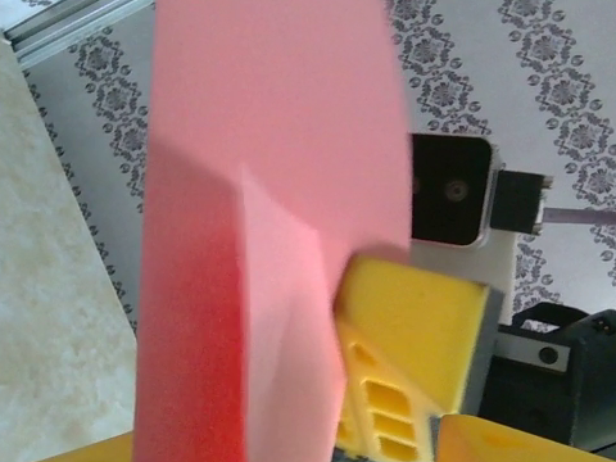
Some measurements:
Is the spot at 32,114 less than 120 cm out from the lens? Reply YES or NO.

YES

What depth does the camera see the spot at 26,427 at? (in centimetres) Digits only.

41.4

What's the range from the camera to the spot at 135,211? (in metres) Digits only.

0.704

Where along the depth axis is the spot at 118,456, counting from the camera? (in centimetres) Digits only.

7.3

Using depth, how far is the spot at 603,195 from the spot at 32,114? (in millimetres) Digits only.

708

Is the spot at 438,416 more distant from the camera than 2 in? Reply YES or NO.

YES

